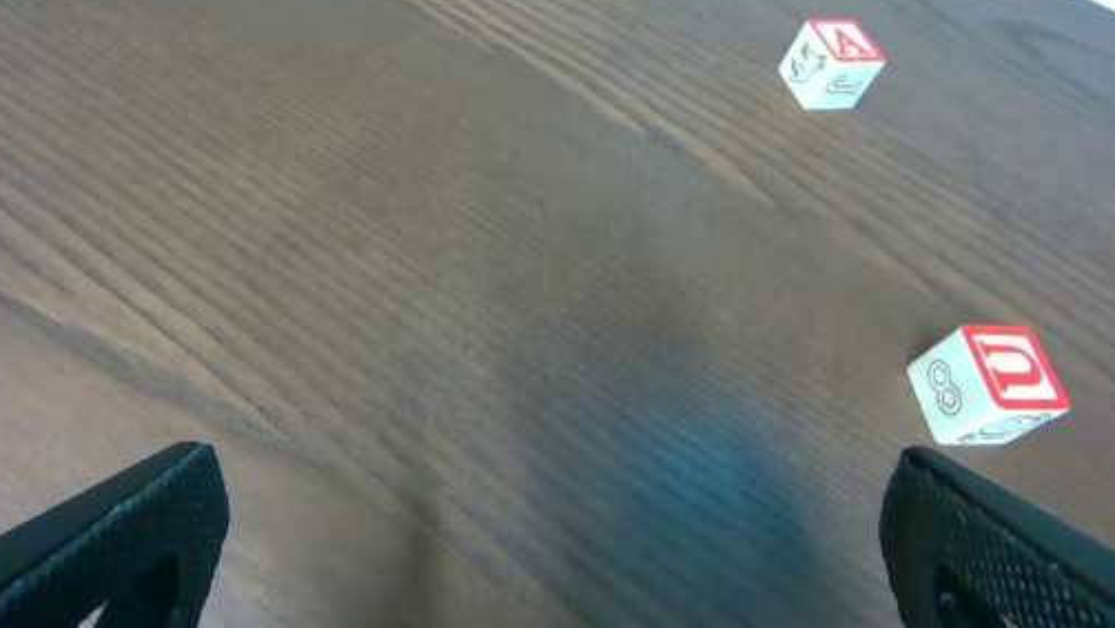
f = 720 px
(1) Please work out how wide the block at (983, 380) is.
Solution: 0.043 meters
